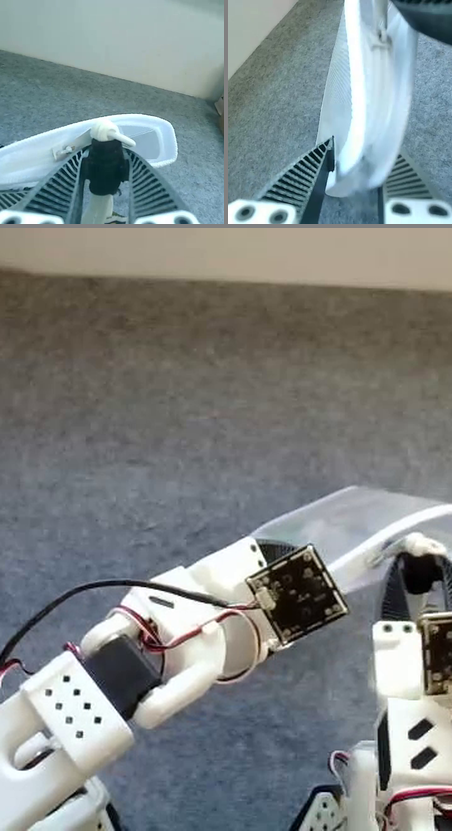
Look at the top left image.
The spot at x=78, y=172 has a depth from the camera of 4in.
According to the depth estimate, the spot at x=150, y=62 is 22in from the camera.
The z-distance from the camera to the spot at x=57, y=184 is 4in.
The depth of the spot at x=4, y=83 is 18in.
